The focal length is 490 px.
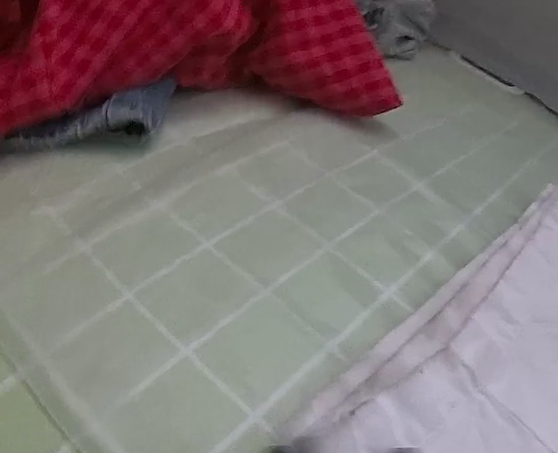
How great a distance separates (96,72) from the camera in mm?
267

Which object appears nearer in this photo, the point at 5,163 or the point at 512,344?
the point at 512,344

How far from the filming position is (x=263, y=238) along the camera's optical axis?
239 mm

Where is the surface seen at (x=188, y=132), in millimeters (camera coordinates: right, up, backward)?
(-56, 59, -296)

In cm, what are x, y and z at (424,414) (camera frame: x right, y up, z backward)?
(5.7, -7.3, -17.7)

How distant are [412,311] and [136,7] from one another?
0.773 feet

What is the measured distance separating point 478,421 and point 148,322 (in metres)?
0.14

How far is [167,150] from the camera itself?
279mm

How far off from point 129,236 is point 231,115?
0.414 feet

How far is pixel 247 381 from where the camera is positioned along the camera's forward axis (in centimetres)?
18.1

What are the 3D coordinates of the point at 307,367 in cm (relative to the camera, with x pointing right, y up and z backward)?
(1.1, -5.6, -18.9)

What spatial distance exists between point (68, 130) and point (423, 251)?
0.701 feet

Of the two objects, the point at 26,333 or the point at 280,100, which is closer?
the point at 26,333

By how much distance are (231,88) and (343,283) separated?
0.614ft

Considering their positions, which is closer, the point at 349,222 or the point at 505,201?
the point at 349,222

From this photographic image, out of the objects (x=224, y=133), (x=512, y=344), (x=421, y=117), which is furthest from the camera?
(x=421, y=117)

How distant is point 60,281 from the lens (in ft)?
0.66

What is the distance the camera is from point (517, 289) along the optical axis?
0.25 metres

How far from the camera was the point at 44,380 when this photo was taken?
16.7 centimetres

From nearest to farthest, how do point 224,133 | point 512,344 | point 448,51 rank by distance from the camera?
1. point 512,344
2. point 224,133
3. point 448,51

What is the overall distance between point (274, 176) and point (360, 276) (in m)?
0.08

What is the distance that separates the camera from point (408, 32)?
45.4cm

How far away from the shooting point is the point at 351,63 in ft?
1.06
